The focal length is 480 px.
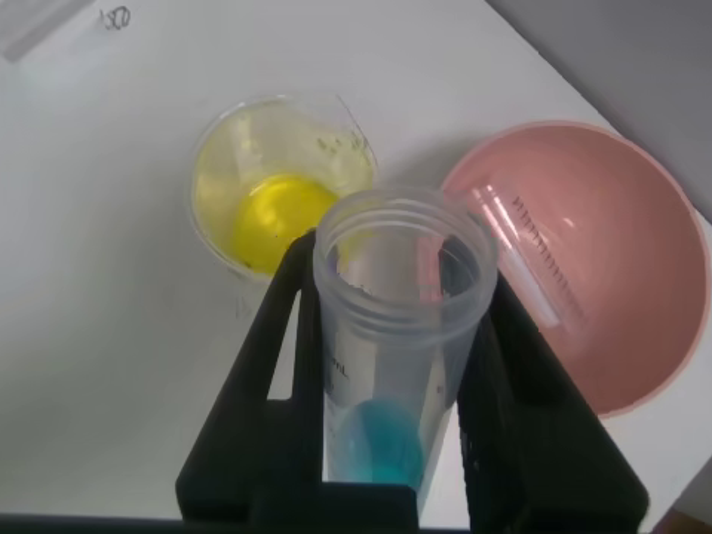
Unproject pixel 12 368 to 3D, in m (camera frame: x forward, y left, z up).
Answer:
(0.271, 0.199, -0.059)

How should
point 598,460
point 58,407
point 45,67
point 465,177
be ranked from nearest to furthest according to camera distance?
point 598,460 → point 465,177 → point 58,407 → point 45,67

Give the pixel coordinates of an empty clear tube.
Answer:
(525, 252)

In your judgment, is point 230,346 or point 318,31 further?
point 318,31

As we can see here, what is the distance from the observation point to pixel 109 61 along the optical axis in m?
0.300

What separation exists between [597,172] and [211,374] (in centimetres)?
24.9

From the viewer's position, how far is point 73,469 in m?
0.268

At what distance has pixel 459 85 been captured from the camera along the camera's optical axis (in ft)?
1.069

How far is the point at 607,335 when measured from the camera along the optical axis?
283 millimetres

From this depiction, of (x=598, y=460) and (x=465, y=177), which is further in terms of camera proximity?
(x=465, y=177)

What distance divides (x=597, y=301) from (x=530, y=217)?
67mm

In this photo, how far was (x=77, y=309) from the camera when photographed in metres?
0.279

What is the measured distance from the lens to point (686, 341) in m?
0.246

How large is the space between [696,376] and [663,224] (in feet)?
0.417

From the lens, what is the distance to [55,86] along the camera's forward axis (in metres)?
0.294

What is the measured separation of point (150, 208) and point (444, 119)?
0.196 metres

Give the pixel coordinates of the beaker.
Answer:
(278, 186)

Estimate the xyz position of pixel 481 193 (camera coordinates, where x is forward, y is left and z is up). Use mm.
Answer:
(270, -70, 41)

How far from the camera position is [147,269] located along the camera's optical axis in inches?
11.28
